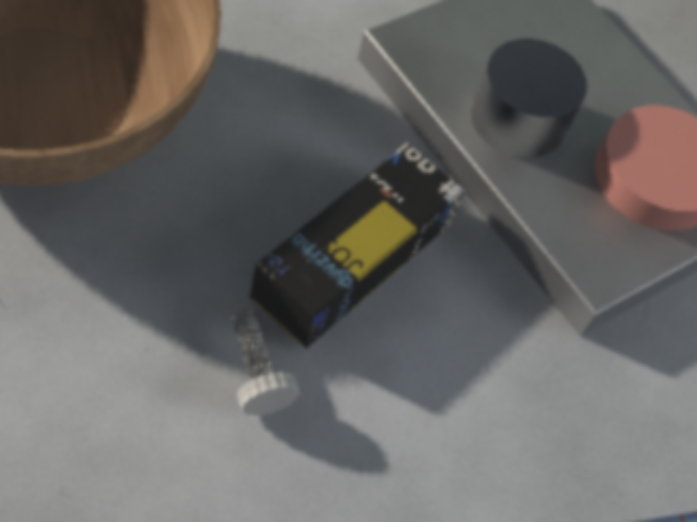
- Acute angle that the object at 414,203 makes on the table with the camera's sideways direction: 47 deg
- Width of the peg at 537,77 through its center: 27 millimeters
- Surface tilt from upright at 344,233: 90 deg
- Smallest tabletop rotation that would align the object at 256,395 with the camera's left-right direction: 72 deg
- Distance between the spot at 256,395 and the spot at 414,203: 67 millimeters
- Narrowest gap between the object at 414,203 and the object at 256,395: 5 millimeters
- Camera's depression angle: 56 deg
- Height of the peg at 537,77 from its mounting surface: 17 millimeters
